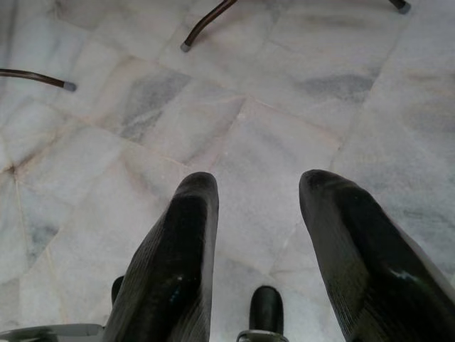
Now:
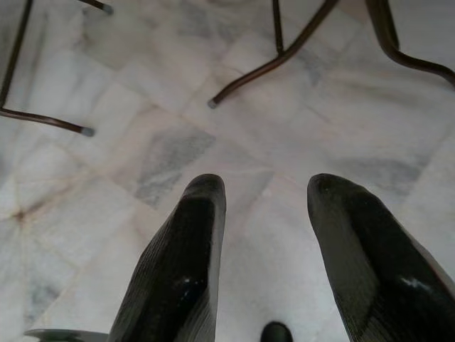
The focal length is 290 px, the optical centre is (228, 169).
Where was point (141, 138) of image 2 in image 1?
[121, 86]
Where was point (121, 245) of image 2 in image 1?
[112, 180]
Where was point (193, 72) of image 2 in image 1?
[164, 23]
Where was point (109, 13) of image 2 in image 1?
out of view
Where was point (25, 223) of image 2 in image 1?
[18, 175]
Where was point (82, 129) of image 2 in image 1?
[64, 83]
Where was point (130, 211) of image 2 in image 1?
[117, 150]
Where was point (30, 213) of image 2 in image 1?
[21, 166]
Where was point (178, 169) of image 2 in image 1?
[159, 108]
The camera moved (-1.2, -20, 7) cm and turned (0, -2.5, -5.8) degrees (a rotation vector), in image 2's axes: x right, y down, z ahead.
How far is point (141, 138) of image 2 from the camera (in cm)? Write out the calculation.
Match in image 1: (121, 86)
Lens distortion: small
With the camera's turn undone = (121, 86) rotated by (0, 2.5, 5.8) degrees = (144, 78)
Shift in y = 78 - 138 = -60 px
Pixels from centre = 78 - 169 = -91 px
Depth = (focal length × move down - pixels from centre × move ahead) / shift = (290 × (-20) - (-91) × 7) / (-60) = (-5800 - (-637)) / (-60) = -5163 / (-60) = 86.0 cm
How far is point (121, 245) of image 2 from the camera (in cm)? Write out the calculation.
Match in image 1: (112, 180)
Lens distortion: small
With the camera's turn undone = (112, 180) rotated by (0, 2.5, 5.8) degrees = (126, 169)
Shift in y = 169 - 245 = -76 px
Pixels from centre = 169 - 169 = 0 px
Depth = (focal length × move down - pixels from centre × move ahead) / shift = (290 × (-20) - 0 × 7) / (-76) = (-5800 - 0) / (-76) = -5800 / (-76) = 76.3 cm
